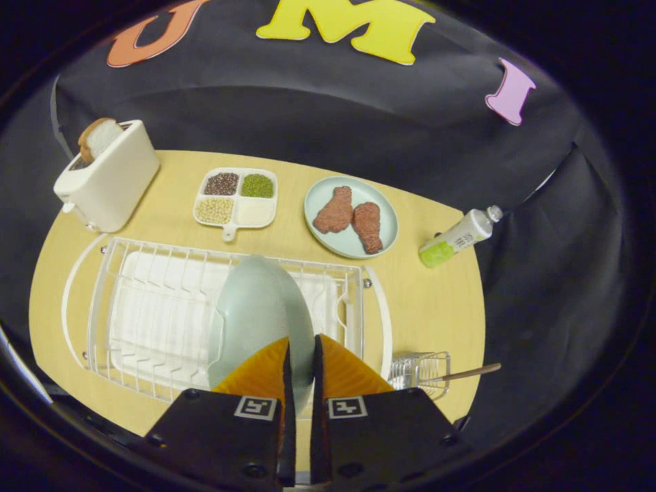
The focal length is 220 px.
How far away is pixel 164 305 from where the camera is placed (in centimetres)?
25.8

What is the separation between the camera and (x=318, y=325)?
0.33 meters

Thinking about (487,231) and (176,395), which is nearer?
(176,395)

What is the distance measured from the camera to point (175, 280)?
28.5cm

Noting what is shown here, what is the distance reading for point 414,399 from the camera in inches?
2.33

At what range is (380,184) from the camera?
583 millimetres

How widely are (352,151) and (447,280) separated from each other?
46.1cm

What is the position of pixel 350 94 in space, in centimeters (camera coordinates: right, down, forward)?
(6.5, -40.5, 39.1)

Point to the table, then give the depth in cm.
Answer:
(436,301), 43.2 cm

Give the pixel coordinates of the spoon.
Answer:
(469, 373)

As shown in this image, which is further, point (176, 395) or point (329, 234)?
point (329, 234)

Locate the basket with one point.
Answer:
(421, 372)

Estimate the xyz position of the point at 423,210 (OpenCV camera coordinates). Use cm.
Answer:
(27.8, -11.9, 59.0)

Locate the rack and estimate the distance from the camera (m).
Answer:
(161, 322), 0.243 m

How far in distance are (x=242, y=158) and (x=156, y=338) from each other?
49.1 cm

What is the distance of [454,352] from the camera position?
0.38 meters

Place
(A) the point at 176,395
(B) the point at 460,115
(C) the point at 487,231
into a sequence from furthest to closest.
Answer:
(B) the point at 460,115 → (C) the point at 487,231 → (A) the point at 176,395

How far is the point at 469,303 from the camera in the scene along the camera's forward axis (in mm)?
467

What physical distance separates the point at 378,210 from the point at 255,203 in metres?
0.26

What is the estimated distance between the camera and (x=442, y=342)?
38.0 centimetres

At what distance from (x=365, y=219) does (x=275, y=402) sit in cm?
42.5
